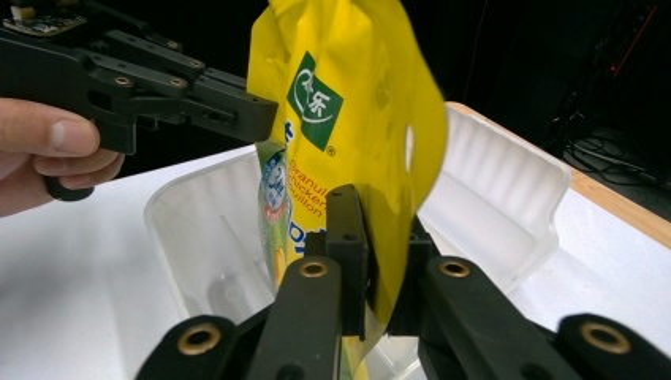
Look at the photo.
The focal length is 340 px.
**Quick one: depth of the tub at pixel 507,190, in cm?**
25 centimetres

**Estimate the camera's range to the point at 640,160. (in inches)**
57 inches

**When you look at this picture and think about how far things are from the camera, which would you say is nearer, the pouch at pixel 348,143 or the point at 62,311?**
the pouch at pixel 348,143

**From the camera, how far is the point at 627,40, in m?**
1.42 metres

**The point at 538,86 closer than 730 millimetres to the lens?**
nope

